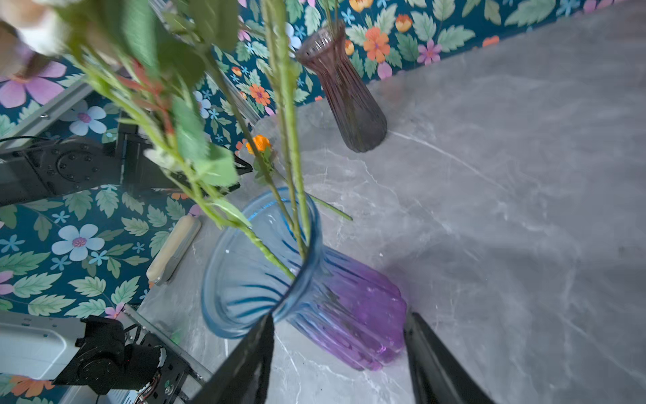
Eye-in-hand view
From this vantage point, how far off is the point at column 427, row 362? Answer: About 7.3 centimeters
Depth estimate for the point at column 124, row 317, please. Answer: About 62.2 centimeters
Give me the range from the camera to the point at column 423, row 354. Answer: About 7.6 centimeters
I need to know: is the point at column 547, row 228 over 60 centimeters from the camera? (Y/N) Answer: N
